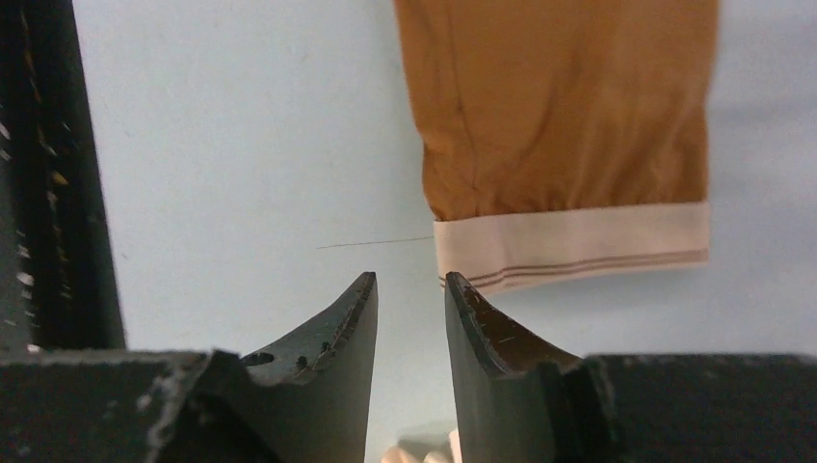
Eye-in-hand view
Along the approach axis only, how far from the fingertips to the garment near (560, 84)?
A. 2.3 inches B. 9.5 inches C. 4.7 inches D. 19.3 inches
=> C. 4.7 inches
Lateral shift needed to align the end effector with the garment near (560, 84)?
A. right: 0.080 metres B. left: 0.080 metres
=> A. right: 0.080 metres
